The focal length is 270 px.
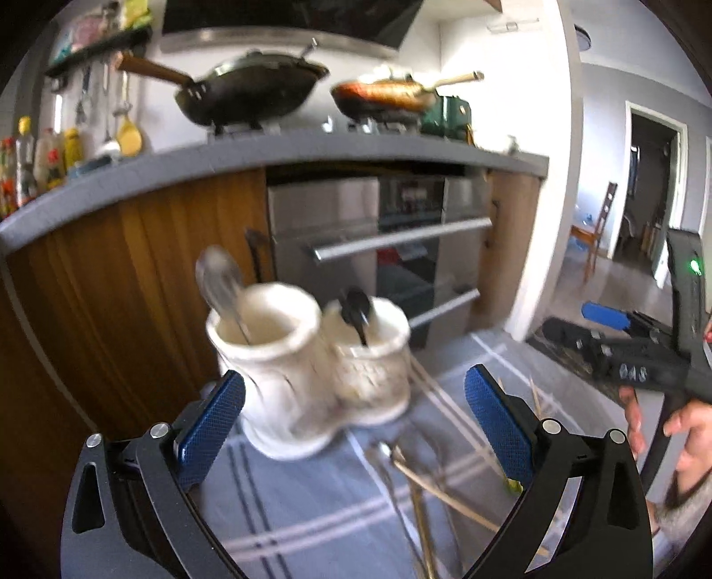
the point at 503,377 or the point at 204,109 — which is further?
the point at 204,109

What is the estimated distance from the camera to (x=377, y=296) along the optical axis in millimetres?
591

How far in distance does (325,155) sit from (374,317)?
25.0 centimetres

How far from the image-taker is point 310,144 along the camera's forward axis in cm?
34.3

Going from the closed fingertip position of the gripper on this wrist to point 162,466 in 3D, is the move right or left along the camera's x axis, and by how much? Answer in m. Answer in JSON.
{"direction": "left", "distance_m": 0.050}

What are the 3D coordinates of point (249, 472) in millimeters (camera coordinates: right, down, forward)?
(-108, 180, 220)

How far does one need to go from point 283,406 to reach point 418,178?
0.496 m

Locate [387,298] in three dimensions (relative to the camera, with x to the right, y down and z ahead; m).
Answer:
(0.070, 0.009, 0.614)

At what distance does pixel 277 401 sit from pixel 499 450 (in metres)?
0.152

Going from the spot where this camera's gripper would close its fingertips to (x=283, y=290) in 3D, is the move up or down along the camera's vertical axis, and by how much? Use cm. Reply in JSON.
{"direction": "up", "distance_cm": 3.8}

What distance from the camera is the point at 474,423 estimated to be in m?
0.274

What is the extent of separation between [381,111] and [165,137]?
0.668 metres

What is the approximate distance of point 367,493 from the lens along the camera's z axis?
0.209 m

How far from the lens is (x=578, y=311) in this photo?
1354 millimetres

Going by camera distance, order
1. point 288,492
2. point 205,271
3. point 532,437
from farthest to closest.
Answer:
point 288,492 → point 205,271 → point 532,437

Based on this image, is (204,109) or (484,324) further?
(484,324)

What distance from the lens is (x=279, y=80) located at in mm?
414

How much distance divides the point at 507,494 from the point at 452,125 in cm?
121.5

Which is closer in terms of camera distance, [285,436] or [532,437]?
[532,437]

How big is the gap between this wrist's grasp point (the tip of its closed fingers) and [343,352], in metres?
0.090

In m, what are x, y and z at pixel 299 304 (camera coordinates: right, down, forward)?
(-0.046, 0.008, 0.217)

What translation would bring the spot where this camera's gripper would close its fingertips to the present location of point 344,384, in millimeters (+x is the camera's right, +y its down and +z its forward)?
(-10, 40, 91)

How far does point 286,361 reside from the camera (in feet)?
0.575

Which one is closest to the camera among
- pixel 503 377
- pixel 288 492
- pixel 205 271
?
pixel 205 271

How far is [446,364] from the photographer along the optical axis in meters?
0.358

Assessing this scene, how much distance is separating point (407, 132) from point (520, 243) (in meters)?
0.600

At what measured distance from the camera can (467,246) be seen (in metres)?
0.710
